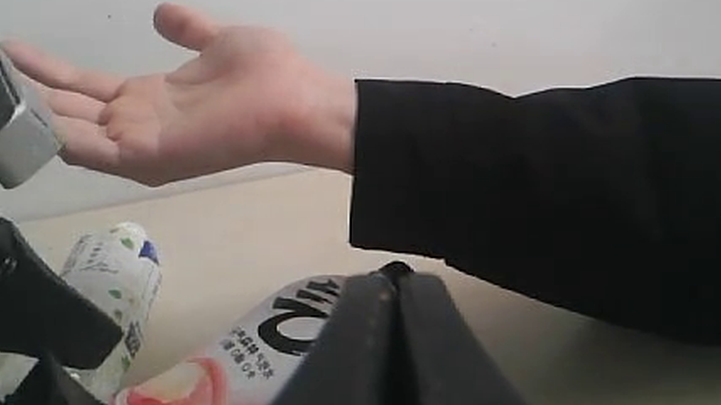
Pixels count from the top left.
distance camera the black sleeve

33.4 centimeters

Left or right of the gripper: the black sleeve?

Right

